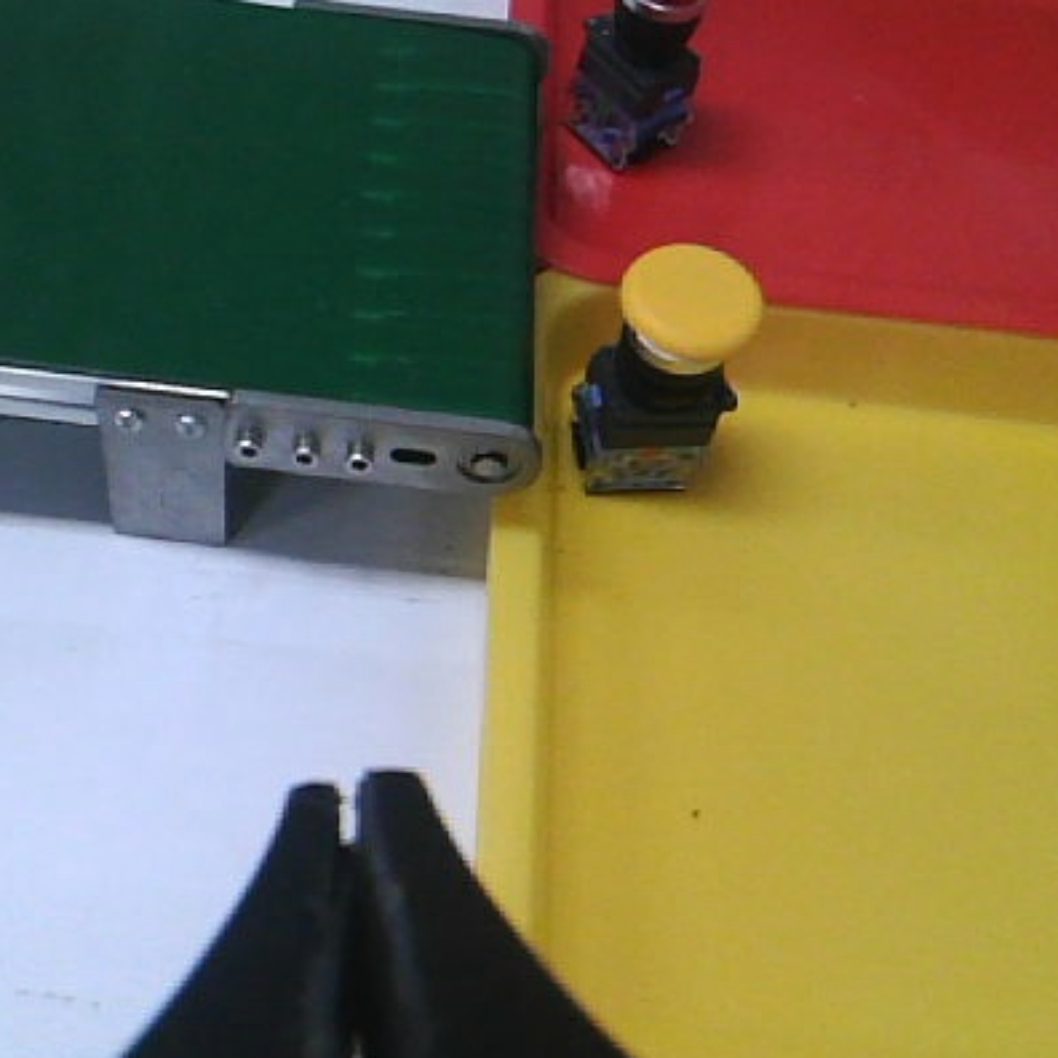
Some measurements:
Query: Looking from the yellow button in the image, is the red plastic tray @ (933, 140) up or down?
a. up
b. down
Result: a. up
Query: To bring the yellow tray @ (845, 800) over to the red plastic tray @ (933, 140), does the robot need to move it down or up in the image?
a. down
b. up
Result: b. up
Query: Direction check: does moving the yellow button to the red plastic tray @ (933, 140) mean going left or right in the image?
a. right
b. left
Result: a. right
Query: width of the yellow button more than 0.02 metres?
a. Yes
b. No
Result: a. Yes
